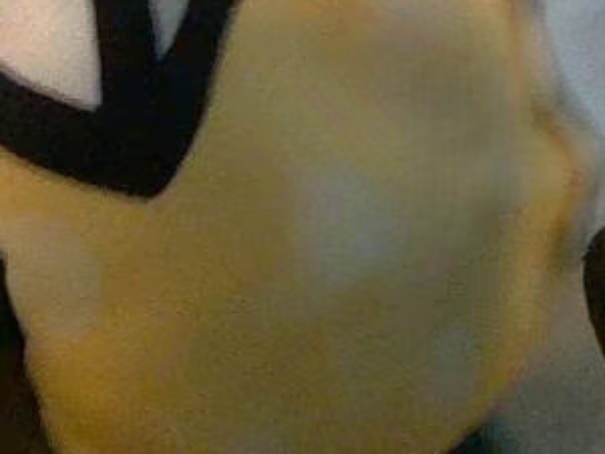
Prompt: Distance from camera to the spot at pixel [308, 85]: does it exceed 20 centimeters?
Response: No

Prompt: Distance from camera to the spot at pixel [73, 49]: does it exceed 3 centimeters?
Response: Yes

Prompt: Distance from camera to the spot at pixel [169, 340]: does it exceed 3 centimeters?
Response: Yes

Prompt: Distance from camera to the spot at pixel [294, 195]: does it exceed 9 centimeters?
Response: No

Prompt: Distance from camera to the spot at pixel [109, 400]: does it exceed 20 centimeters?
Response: No

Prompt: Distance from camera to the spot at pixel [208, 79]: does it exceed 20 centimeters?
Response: No

